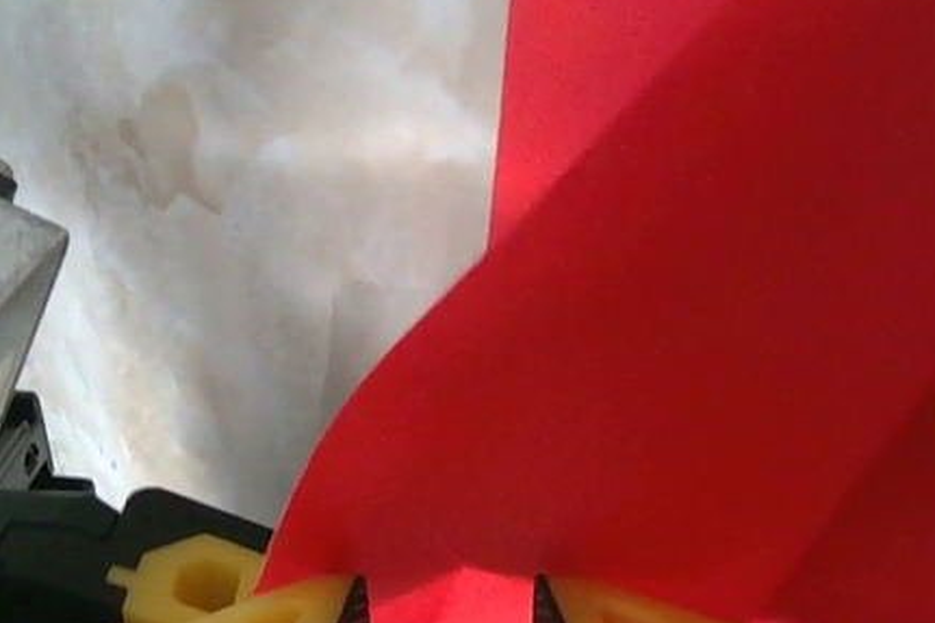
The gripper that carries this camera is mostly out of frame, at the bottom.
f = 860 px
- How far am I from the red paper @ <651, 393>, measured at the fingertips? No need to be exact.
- 3cm.
